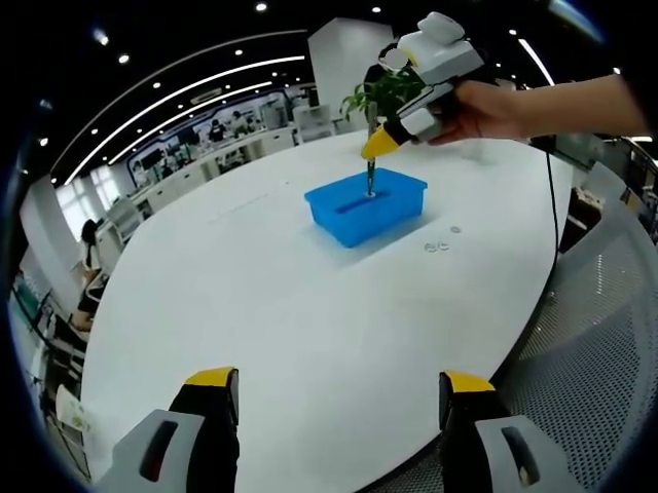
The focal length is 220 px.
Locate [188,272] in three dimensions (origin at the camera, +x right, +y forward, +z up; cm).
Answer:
(-27.6, 32.2, -1.3)

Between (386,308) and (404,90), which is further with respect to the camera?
(404,90)

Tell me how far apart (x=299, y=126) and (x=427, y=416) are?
2.91 m

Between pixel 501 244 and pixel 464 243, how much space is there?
0.215ft

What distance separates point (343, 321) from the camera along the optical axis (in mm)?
215

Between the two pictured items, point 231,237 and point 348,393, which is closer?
point 348,393

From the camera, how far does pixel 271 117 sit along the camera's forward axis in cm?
250.2

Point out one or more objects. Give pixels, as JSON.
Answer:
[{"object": "container", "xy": [365, 205]}]

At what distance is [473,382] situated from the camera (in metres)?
0.08

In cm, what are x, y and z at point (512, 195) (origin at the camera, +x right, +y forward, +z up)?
(39.3, 36.5, 16.1)

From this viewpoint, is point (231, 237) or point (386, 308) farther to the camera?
point (231, 237)

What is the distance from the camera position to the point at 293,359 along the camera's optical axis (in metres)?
0.19

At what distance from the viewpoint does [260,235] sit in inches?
14.35

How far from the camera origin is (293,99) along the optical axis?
448.1cm

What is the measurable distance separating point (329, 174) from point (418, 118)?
41.8 centimetres

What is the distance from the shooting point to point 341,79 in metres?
2.30

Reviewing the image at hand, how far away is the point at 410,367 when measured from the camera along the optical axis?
0.552ft

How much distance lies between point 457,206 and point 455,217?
39mm
